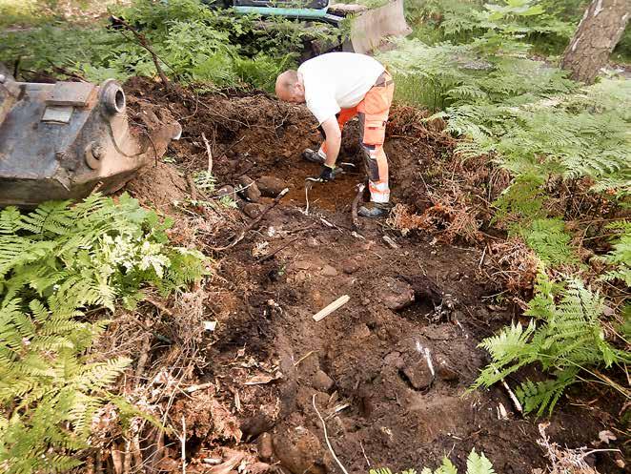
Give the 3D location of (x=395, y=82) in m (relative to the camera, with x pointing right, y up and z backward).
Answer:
(1.06, 2.06, -5.09)

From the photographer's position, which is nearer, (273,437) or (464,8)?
(273,437)

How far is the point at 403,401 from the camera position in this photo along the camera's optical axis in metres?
2.35

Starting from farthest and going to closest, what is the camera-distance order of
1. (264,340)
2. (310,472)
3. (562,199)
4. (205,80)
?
(205,80) > (562,199) > (264,340) > (310,472)

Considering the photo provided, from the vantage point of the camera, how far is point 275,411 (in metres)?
2.26

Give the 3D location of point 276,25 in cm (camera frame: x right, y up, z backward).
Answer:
(-68, 375, -676)

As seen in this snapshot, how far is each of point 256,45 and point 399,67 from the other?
3601 millimetres

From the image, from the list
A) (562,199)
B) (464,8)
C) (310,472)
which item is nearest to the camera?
(310,472)

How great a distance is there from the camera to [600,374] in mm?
2178

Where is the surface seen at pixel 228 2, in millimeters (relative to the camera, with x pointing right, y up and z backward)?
(-1702, 4576, -7449)

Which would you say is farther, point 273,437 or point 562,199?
point 562,199

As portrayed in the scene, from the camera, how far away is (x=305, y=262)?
10.9 feet

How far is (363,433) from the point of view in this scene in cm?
222

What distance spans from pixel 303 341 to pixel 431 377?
883 mm

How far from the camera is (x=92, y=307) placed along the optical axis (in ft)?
7.76

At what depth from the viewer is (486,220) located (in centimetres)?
355

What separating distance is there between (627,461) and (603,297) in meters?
0.91

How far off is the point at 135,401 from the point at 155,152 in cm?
217

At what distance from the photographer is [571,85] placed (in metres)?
4.26

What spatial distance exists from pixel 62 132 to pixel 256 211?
72.5 inches

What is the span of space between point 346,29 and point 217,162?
417 cm

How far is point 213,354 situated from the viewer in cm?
241

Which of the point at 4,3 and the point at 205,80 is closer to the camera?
the point at 205,80
